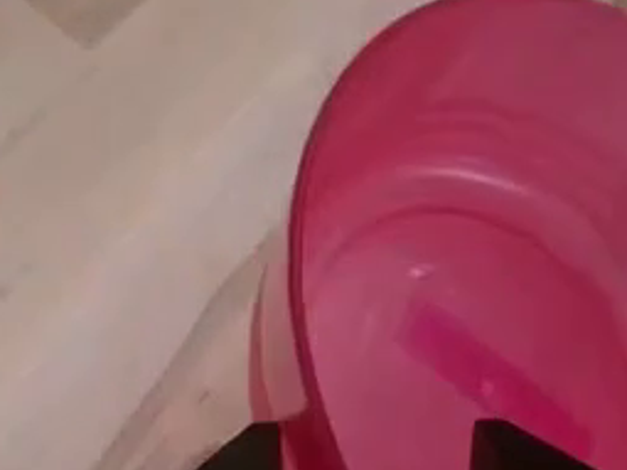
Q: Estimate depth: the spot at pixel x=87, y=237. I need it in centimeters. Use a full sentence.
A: The distance from the camera to the spot at pixel x=87, y=237 is 24.9 cm.
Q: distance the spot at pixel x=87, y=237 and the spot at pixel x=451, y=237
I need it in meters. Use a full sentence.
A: Measured in 3D, the distance from the spot at pixel x=87, y=237 to the spot at pixel x=451, y=237 is 0.133 m.
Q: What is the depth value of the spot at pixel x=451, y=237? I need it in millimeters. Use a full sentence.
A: Relative to the camera, the spot at pixel x=451, y=237 sits at a depth of 160 mm.
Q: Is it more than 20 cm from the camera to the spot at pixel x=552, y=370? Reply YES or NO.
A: NO.
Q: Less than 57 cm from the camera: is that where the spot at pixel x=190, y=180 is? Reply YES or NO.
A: YES.
